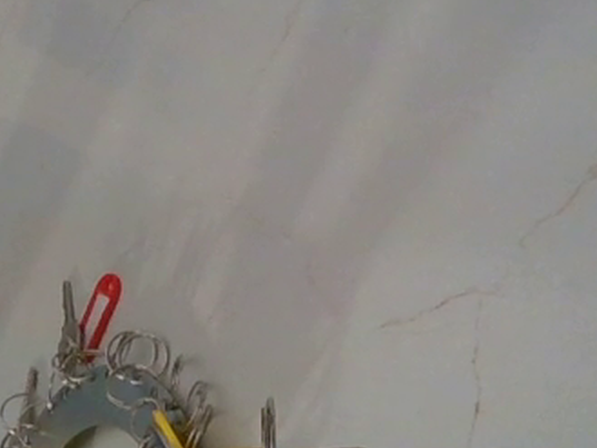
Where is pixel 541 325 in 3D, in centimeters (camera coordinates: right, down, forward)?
(6.8, 2.9, 20.3)

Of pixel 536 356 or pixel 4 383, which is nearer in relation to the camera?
pixel 536 356

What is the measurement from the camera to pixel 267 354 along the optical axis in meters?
0.27

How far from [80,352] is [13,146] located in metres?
0.21

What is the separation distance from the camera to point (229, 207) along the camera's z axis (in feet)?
1.03

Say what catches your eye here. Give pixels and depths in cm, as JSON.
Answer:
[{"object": "counter", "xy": [541, 69], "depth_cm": 22.8}]

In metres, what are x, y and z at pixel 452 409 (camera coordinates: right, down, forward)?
(0.045, 0.055, 0.213)

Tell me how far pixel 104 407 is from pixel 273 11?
198mm

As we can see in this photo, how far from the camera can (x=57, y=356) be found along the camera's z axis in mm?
363

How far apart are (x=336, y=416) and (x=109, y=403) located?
0.402 feet

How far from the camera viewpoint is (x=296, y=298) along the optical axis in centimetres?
26.9

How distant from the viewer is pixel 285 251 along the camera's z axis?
0.922 ft

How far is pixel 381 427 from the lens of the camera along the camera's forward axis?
227mm

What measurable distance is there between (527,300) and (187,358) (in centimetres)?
15.1

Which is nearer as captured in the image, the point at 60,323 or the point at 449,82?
the point at 449,82

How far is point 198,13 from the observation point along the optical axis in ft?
1.25

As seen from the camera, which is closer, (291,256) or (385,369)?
(385,369)

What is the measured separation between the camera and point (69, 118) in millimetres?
452
